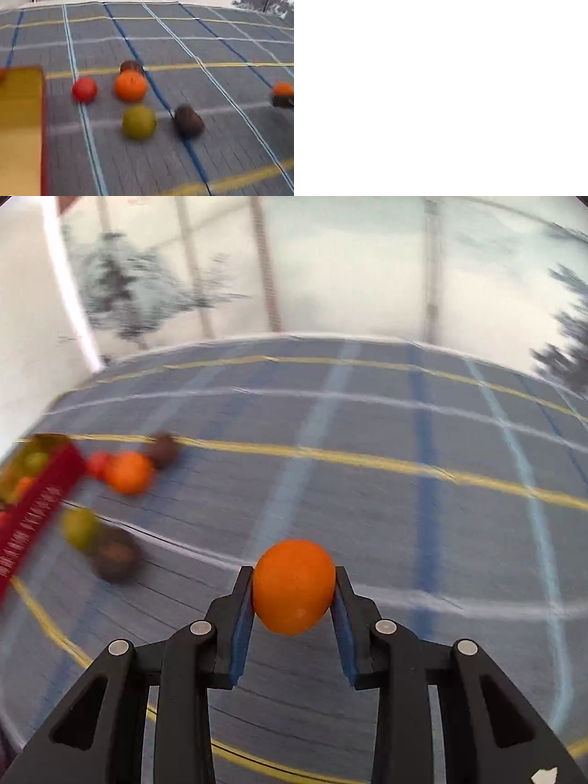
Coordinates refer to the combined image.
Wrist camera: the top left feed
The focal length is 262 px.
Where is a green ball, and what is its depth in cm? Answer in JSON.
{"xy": [139, 122], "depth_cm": 26.9}
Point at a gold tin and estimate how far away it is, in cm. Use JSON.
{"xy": [22, 158], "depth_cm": 25.2}
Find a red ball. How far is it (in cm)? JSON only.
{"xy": [85, 90], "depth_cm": 31.0}
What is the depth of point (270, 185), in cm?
25.2
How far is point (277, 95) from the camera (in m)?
0.29
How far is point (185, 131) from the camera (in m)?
0.28
